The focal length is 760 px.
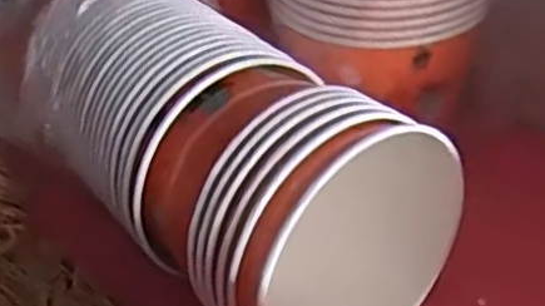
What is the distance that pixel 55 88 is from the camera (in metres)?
0.547

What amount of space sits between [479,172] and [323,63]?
0.149 metres

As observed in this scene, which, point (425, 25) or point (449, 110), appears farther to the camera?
point (449, 110)

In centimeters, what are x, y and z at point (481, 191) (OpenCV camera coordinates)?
(16.1, 3.0, 59.8)

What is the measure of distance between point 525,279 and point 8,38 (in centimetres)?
44.4

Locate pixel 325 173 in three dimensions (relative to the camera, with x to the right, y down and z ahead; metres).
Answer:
(0.027, 0.011, 0.388)

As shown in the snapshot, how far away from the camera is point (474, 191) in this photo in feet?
1.965

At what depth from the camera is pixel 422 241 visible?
1.610 feet

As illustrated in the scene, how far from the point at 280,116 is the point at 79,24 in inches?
7.94

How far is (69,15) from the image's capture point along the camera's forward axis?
555 millimetres

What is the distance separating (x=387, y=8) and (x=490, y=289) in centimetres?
20.7

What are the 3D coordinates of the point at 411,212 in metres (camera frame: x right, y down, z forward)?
(0.088, 0.038, 0.486)

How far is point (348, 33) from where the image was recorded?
537 millimetres

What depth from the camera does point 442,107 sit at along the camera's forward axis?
23.82 inches

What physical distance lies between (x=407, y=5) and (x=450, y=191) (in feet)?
0.434

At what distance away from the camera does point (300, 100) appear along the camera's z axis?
0.436m

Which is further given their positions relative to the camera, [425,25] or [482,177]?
[482,177]

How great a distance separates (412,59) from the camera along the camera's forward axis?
56.4 cm

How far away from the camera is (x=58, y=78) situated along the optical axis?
547mm

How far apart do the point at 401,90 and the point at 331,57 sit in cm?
5.9
